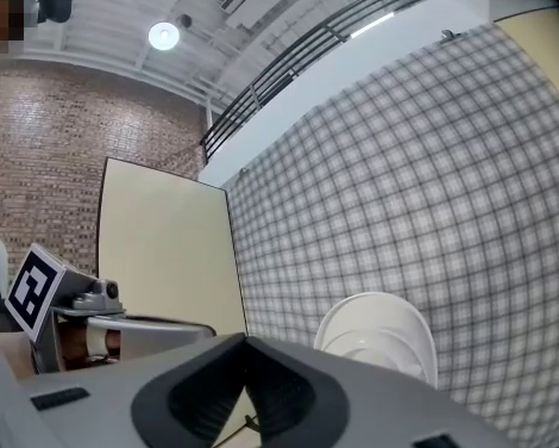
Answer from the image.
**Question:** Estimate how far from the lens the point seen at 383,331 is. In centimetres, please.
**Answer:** 37.2

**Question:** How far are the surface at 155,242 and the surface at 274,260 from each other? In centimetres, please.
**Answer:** 65.5

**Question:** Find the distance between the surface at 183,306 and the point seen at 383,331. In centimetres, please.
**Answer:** 91.4

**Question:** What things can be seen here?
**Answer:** Checked fabric, brick wall, pale panels, railing, ceiling light, white round object, square marker, gripper fingers

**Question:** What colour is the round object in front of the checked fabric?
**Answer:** It is white.

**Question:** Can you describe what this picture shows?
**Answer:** A low, wide-angle view from a gripper looks up at a checked fabric backdrop, a brick wall, plain pale panels and a high ceiling, with a round white object near the gripper and another device with a black-and-white marker at the left.

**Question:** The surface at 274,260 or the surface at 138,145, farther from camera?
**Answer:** surface at 138,145

